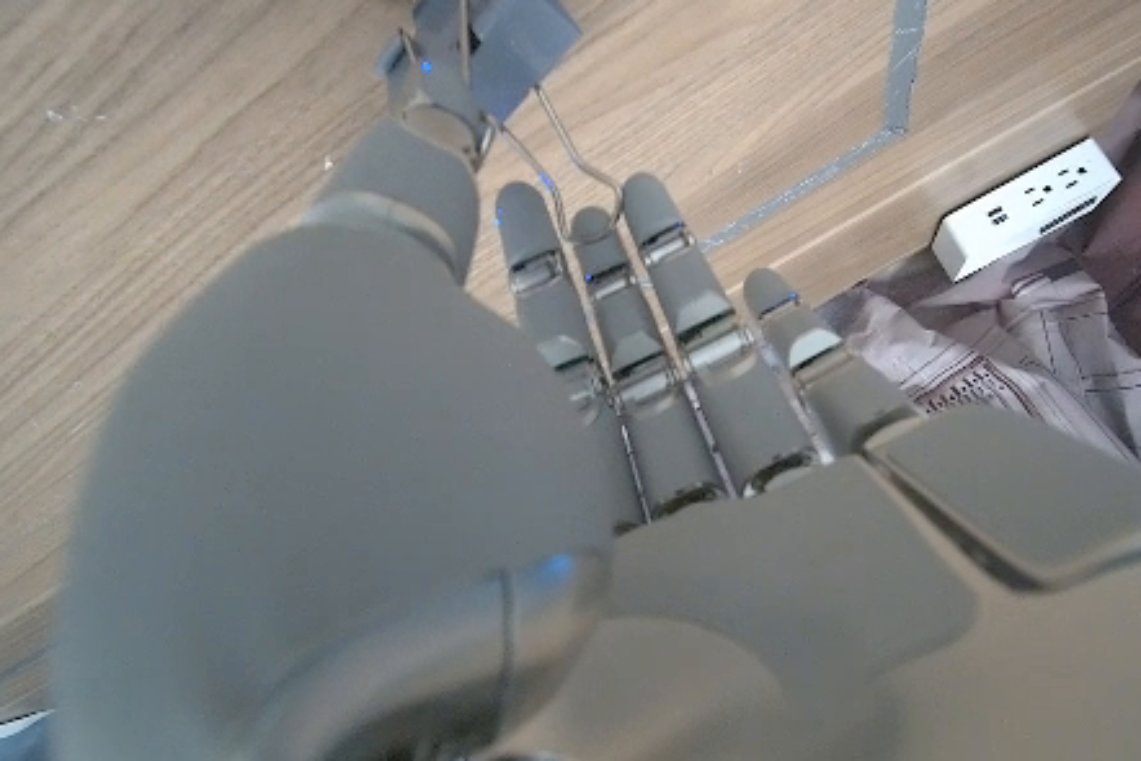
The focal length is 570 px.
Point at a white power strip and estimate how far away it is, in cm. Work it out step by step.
Pixel: (1062, 189)
Opposite edges: (1008, 180), (1039, 237)
Size in pixels = sqrt((1039 - 1008)**2 + (237 - 180)**2) = 65 px
Actual size ~ 6.0 cm
Depth = focal length * actual size / size in pixels = 570 * 6.0 / 65 = 52.6 cm
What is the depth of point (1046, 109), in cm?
43.6
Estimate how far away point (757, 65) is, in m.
0.27
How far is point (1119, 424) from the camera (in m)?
0.53
